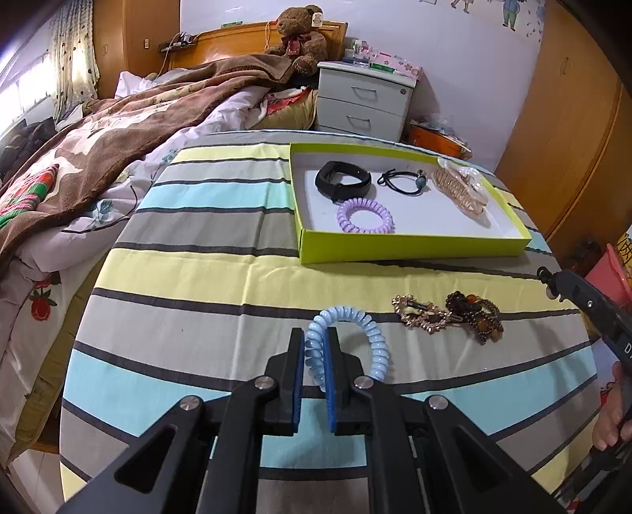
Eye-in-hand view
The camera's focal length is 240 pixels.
* **camera-to-spot at pixel x=407, y=395 distance:** 13.2 centimetres
* **closest between the spot at pixel x=213, y=140 and the spot at pixel x=195, y=350:** the spot at pixel x=195, y=350
* **the spot at pixel x=123, y=329 depth from viewpoint:** 13.6 centimetres
* **the spot at pixel x=322, y=317-the spot at pixel x=315, y=259 closer to camera:** the spot at pixel x=322, y=317
* **distance from the spot at pixel x=474, y=344 to the spot at pixel x=315, y=259:** 14.6 centimetres
* **real distance the spot at pixel x=322, y=317 to the spot at pixel x=195, y=350:** 8.5 centimetres
